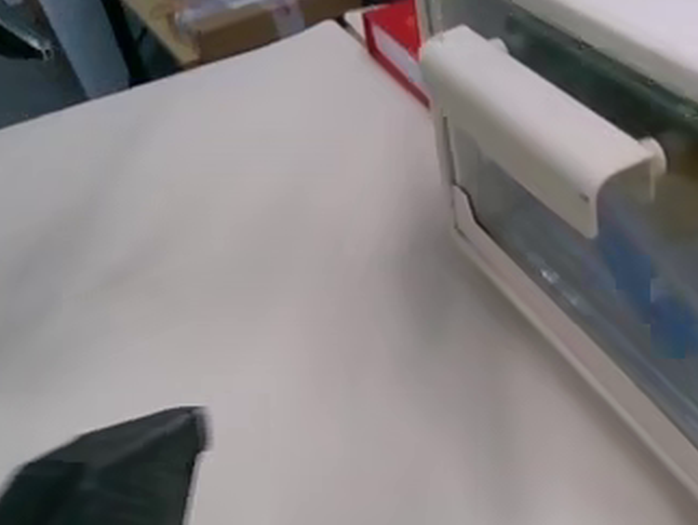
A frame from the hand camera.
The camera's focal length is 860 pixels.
The estimated depth of the surface at (314, 3) from the camera is 126 cm.
The camera is separated from the surface at (459, 396) by 41 cm.
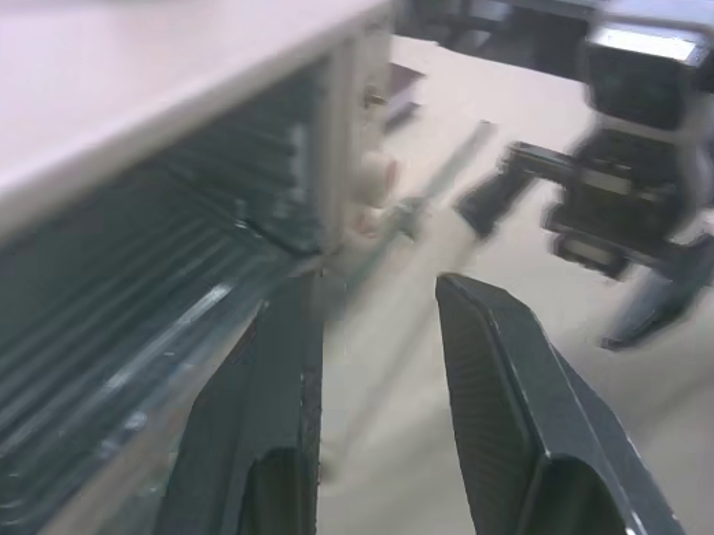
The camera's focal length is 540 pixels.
The estimated depth of the surface at (681, 109) from the camera is 20 cm.
The camera is separated from the surface at (251, 372) by 7 cm.
